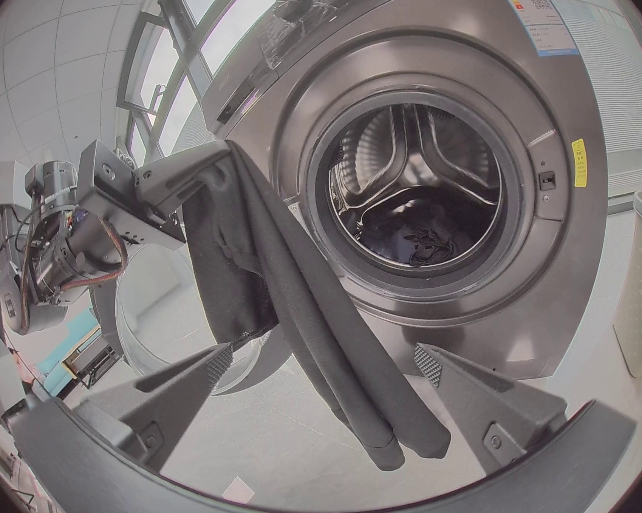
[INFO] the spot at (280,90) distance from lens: 227 millimetres
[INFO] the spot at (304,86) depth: 215 millimetres
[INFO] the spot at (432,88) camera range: 153 millimetres
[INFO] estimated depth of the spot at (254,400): 601 millimetres
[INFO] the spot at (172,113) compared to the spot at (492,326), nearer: The spot at (492,326)
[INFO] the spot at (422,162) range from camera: 425 millimetres
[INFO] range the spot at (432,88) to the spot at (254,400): 914 millimetres
